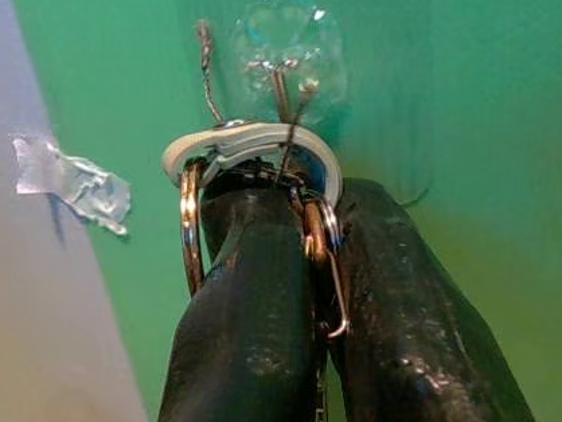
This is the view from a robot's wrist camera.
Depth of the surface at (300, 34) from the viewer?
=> 9.8 centimeters
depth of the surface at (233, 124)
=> 10.3 centimeters
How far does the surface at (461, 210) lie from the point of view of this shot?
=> 9.7 centimeters
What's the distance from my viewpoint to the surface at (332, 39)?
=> 9.5 centimeters
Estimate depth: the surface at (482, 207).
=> 9.5 centimeters
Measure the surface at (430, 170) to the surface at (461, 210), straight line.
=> 0.9 centimeters
